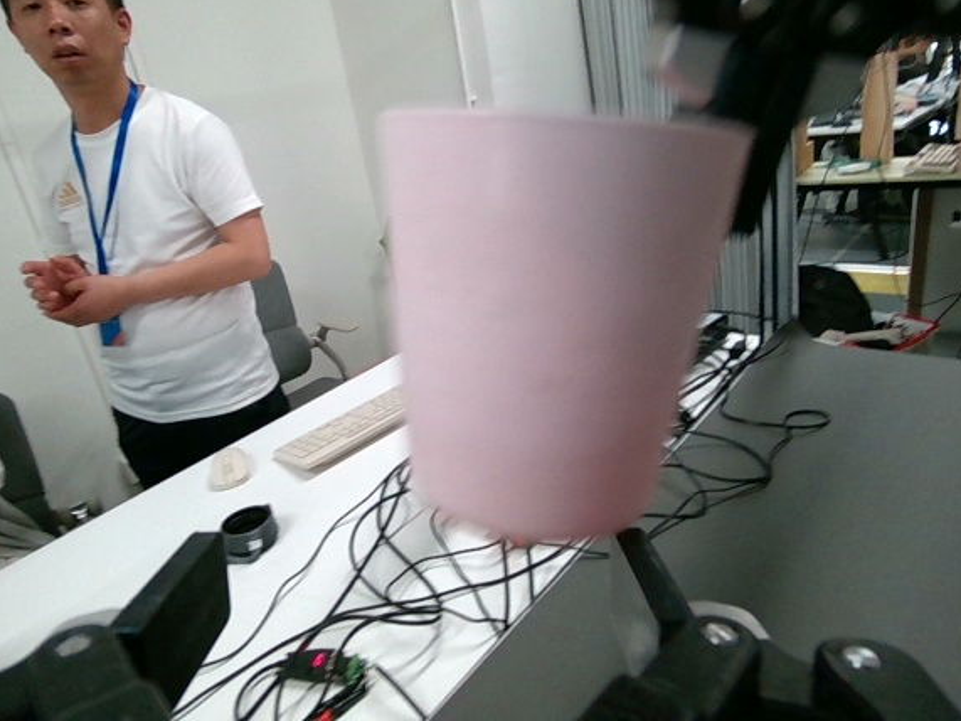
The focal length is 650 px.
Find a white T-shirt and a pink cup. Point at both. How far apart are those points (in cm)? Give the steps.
White T-shirt: at (192, 359), depth: about 120.9 cm
Pink cup: at (559, 240), depth: about 11.8 cm
Gap in the image plane: about 52.4 cm
Depth gap = 120.9 - 11.8 = 109.1 cm
Straight-line distance = sqrt(gap in the image plane^2 + depth gap^2) = sqrt(52.4^2 + 109.1^2) = 121.0 cm
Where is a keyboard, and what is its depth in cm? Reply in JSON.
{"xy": [352, 430], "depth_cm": 113.6}
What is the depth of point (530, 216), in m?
0.117
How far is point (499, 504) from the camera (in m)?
0.139
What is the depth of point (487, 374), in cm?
13.1
